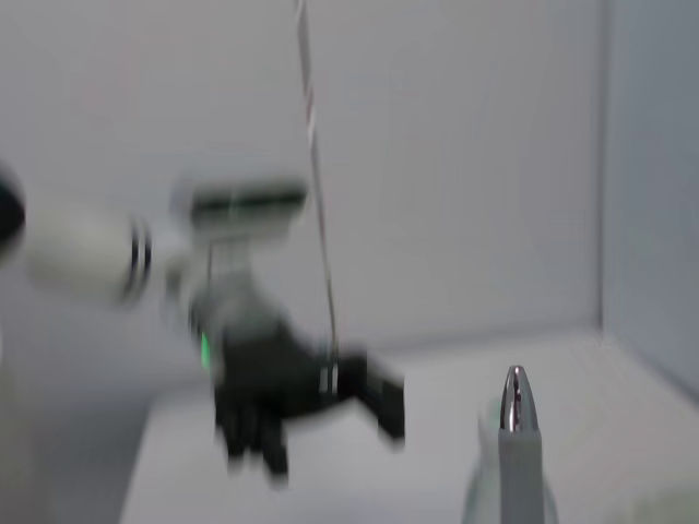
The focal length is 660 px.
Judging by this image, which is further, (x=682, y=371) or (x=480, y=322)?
(x=480, y=322)

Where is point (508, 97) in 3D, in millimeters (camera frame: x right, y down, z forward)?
(184, -201, 805)

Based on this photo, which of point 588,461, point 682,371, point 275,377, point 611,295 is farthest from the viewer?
point 611,295

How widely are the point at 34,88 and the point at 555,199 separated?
2.066 feet

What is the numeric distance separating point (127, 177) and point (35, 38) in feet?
0.566

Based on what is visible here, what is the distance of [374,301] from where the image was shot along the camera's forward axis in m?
0.887

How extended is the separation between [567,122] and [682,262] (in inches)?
8.69

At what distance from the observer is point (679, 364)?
2.438 feet

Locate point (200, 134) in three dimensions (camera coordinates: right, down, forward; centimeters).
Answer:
(-18.4, -15.2, 78.3)

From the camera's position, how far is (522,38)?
2.567 feet

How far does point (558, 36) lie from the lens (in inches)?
30.84

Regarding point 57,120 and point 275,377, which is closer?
point 275,377

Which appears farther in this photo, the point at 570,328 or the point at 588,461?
the point at 570,328

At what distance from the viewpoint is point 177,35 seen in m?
0.745

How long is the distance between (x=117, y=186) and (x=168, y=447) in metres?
0.308

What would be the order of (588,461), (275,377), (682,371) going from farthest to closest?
(682,371) → (588,461) → (275,377)

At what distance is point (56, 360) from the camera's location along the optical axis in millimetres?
833

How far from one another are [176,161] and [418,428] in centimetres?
41.7

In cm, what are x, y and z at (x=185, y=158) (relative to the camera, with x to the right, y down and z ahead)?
(-20.4, -12.5, 78.9)

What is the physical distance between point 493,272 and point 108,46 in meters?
0.540

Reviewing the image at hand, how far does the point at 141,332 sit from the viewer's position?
84.3 centimetres

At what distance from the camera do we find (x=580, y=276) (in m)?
0.888

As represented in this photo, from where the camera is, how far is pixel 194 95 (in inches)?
30.25
